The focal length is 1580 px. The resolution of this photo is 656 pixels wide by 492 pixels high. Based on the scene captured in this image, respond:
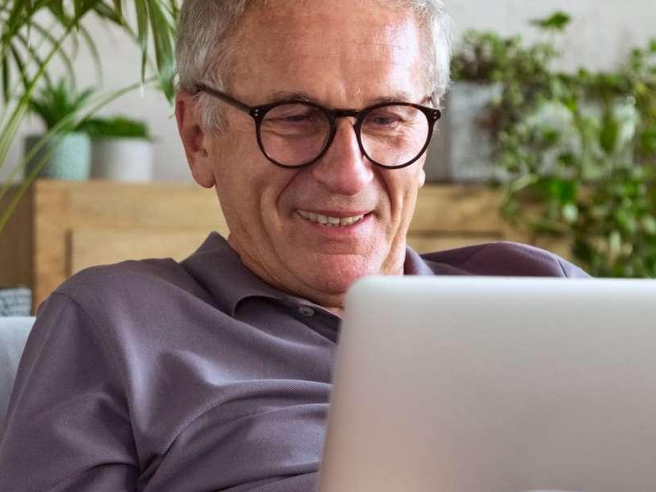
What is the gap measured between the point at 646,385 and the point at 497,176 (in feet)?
7.53

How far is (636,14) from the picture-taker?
381 centimetres

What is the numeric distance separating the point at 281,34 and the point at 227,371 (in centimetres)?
33

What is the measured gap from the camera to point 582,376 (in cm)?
92

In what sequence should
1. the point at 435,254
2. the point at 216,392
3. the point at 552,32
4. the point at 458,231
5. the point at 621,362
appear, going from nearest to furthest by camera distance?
1. the point at 621,362
2. the point at 216,392
3. the point at 435,254
4. the point at 458,231
5. the point at 552,32

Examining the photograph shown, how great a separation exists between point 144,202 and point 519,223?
2.47 ft

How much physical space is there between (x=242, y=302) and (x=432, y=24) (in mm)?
352

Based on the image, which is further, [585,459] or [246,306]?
[246,306]

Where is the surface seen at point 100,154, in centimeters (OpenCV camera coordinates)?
(-44, -18, 311)

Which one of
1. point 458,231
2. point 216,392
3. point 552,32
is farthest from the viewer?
point 552,32

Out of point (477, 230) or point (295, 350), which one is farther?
point (477, 230)

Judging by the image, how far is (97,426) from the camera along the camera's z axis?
136cm

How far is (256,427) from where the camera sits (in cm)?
136

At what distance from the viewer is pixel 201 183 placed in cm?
162

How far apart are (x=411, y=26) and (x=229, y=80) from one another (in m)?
0.19

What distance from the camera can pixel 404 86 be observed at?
1533 millimetres

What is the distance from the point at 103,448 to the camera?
1345 millimetres

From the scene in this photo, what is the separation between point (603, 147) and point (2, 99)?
1237mm

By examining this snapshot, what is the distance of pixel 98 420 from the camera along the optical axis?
1.36 meters

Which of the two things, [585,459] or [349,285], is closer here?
[585,459]

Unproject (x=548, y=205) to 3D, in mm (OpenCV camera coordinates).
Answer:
(442, -82, 3163)

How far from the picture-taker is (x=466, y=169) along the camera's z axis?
3224 millimetres

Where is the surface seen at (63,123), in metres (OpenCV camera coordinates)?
(-0.41, -0.19, 2.50)
